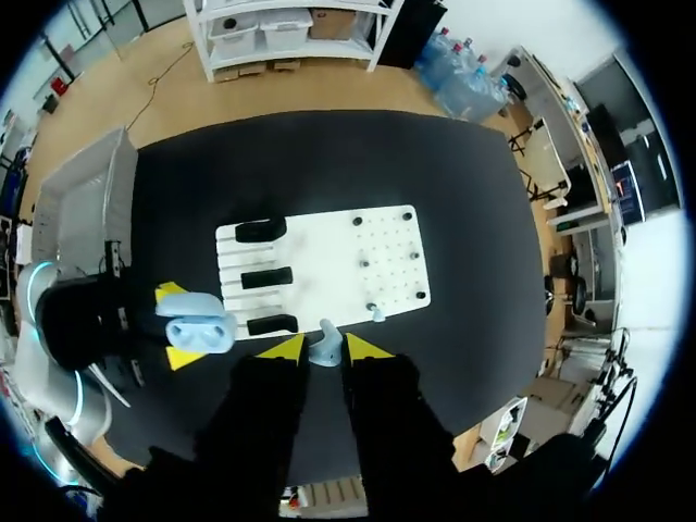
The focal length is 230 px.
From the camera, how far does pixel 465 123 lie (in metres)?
0.401

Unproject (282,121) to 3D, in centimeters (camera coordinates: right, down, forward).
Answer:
(-8.6, -22.1, 33.0)

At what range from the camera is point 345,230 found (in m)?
0.318

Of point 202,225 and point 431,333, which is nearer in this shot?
point 202,225

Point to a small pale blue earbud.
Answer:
(323,348)

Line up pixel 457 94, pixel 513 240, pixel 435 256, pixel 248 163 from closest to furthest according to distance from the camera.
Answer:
pixel 248 163
pixel 435 256
pixel 513 240
pixel 457 94

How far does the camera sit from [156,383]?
244 mm

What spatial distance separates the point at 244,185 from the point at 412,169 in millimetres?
272

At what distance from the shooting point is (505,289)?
0.365 meters

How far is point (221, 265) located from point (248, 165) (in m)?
0.154

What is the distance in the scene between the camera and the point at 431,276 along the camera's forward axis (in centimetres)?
33.9

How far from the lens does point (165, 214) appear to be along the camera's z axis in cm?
28.4

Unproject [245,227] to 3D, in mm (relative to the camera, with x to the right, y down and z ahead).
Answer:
(-111, -32, 271)

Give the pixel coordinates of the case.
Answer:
[197, 332]

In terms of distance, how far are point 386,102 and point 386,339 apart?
149.1 centimetres

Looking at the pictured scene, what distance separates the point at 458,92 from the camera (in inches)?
43.26

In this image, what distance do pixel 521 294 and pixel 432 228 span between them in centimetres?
28.3

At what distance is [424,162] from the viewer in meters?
0.362

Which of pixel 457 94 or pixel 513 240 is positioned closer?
pixel 513 240
